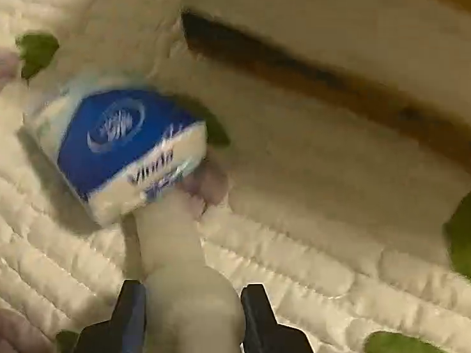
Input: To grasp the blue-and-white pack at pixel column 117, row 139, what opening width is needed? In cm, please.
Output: 5.0
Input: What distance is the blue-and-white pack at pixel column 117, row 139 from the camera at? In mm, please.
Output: 138
